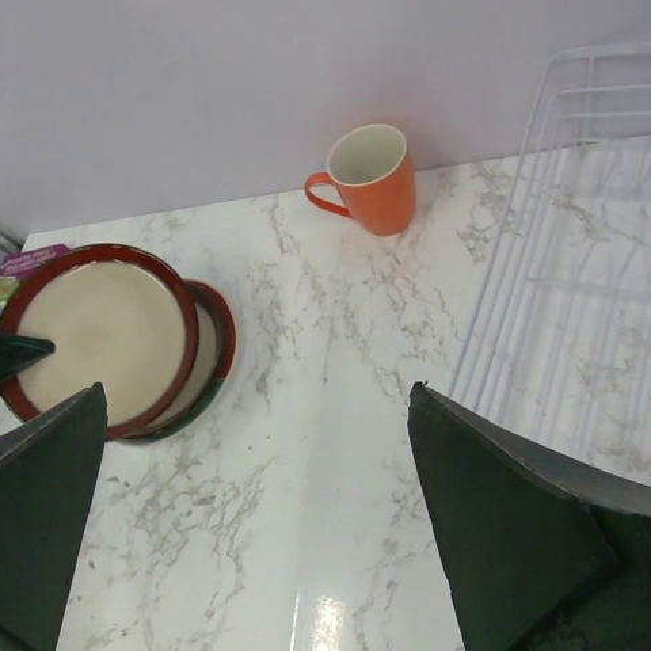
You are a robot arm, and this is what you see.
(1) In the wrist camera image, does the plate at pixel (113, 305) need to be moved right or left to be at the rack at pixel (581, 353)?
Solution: right
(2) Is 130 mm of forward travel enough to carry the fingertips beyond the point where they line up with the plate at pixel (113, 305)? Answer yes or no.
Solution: no
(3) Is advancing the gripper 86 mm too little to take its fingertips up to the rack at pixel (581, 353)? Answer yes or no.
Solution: yes
